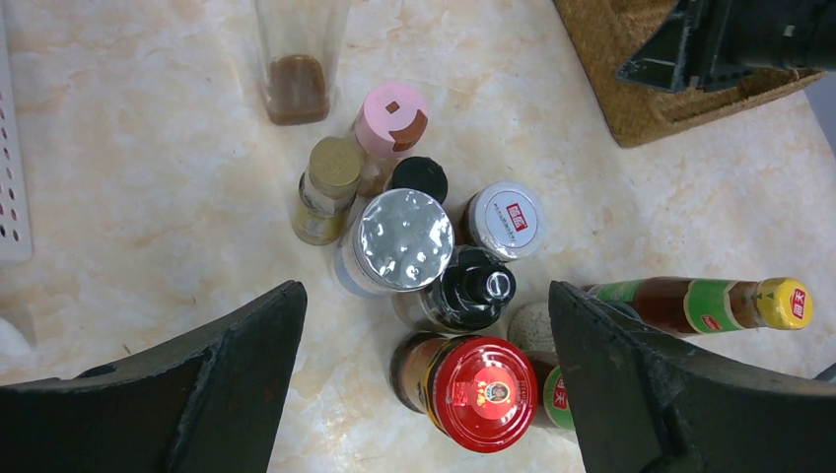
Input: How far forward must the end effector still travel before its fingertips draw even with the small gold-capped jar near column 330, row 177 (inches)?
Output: In the gripper's forward direction, the gap from the tips to the small gold-capped jar near column 330, row 177 measures 4 inches.
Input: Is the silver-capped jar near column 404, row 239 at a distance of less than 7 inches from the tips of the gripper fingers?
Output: yes
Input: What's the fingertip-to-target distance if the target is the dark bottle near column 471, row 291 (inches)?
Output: Distance from the claw tips to the dark bottle near column 471, row 291 is estimated at 5 inches.
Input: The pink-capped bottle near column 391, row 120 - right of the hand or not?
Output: no
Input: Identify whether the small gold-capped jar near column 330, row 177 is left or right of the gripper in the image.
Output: Compared with the jaws, the small gold-capped jar near column 330, row 177 is off to the left.
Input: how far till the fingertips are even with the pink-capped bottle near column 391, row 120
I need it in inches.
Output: The approach-axis offset between the TCP and the pink-capped bottle near column 391, row 120 is 7 inches.
